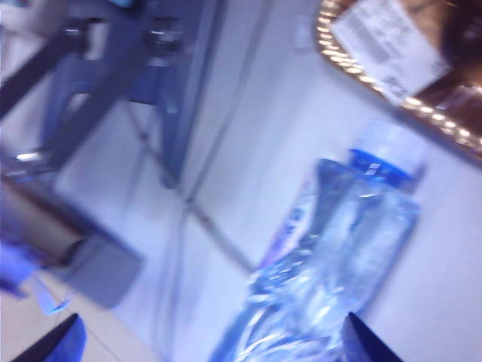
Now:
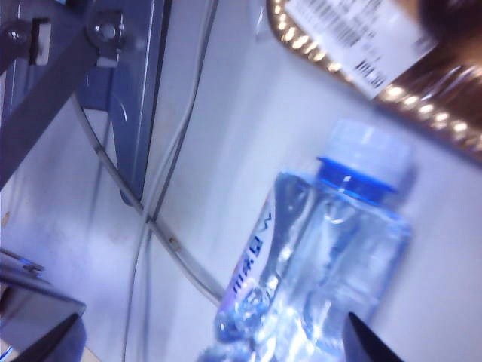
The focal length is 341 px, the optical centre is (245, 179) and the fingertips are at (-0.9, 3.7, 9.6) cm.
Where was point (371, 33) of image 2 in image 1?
[400, 55]
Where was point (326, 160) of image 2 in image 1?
[357, 150]
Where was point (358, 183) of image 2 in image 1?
[382, 171]
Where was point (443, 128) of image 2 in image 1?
[450, 133]
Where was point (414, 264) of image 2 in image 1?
[418, 245]
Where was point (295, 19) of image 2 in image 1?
[338, 38]
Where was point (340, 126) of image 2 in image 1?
[369, 124]
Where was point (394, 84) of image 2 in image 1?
[414, 95]
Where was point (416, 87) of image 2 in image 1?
[432, 99]
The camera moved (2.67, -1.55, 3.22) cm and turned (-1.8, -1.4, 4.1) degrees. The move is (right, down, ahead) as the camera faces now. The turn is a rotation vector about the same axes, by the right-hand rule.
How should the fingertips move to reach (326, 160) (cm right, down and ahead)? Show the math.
In image 1: (357, 150)
Lens distortion: small
With the camera's turn undone = (357, 150) rotated by (1.8, 1.4, -4.1) degrees = (364, 131)
Parallax in x = 364 − 326 = 38 px
Pixels from centre = 364 − 245 = 119 px
Depth = (focal length × move right − pixels from centre × move ahead) / parallax = (341 × 2.67 − 119 × 3.22) / 38 = (910.47 − 383.18) / 38 = 527.29 / 38 = 13.9 cm
Right of the camera = (x − centre x) × depth / focal length = (326 − 245) × 13.9 / 341 = 3.3 cm
Down from the camera = (y − centre y) × depth / focal length = (160 − 179) × 13.9 / 341 = -0.8 cm
Offset = (right, down, depth) − fingertips = (3.3, -0.8, 13.9) − (-0.9, 3.7, 9.6) = (4.2, -4.5, 4.3) cm
Between the fingers? no
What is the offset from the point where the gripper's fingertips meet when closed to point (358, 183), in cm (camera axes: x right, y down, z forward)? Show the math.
In image 1: (382, 171)
Lens distortion: small
With the camera's turn undone = (382, 171) rotated by (1.8, 1.4, -4.1) degrees = (391, 150)
Parallax in x = 391 − 358 = 33 px
Pixels from centre = 391 − 245 = 146 px
Depth = (focal length × move right − pixels from centre × move ahead) / parallax = (341 × 2.67 − 146 × 3.22) / 33 = (910.47 − 470.12) / 33 = 440.35 / 33 = 13.3 cm
Right of the camera = (x − centre x) × depth / focal length = (358 − 245) × 13.3 / 341 = 4.4 cm
Down from the camera = (y − centre y) × depth / focal length = (183 − 179) × 13.3 / 341 = 0.2 cm
Offset = (right, down, depth) − fingertips = (4.4, 0.2, 13.3) − (-0.9, 3.7, 9.6) = (5.3, -3.5, 3.7) cm
Between the fingers? no
